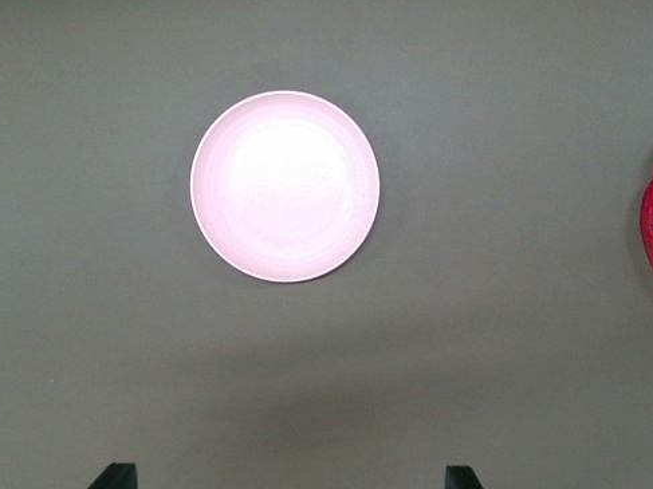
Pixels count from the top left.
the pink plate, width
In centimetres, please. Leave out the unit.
19.6
